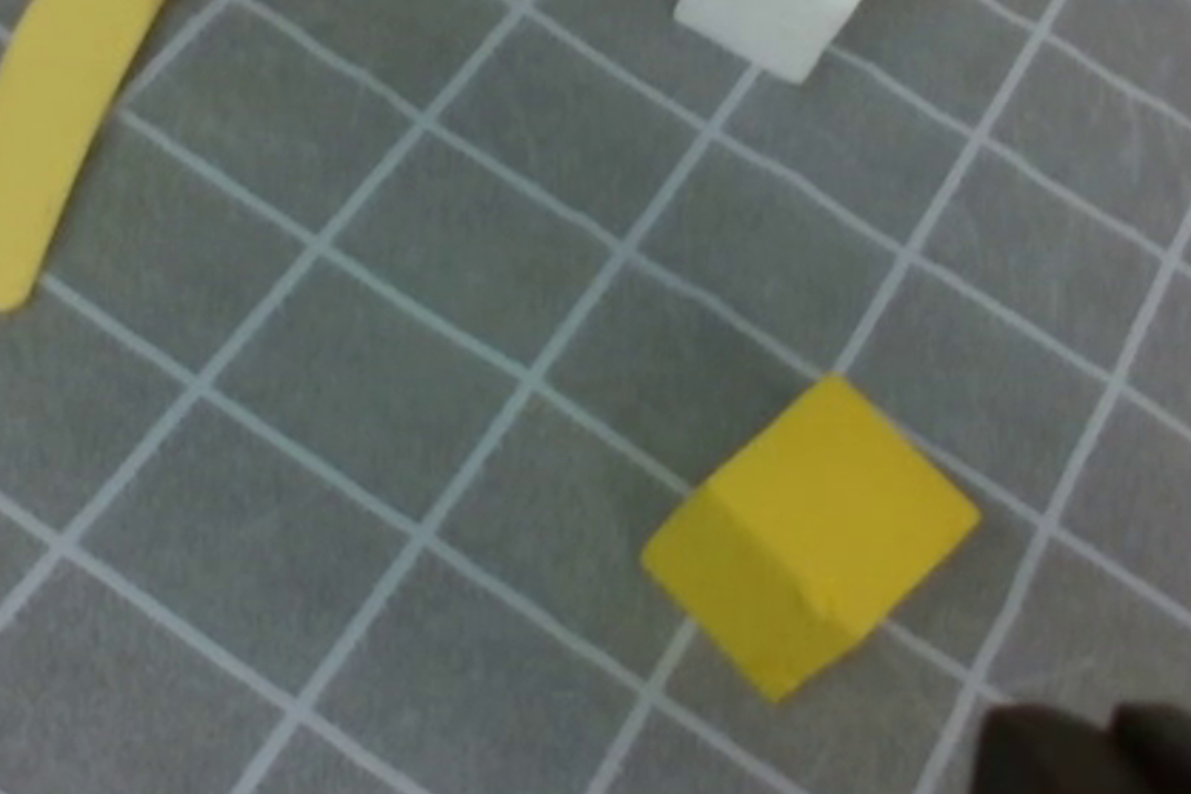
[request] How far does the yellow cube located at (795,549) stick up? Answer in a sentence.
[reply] I'd say 3.6 cm.
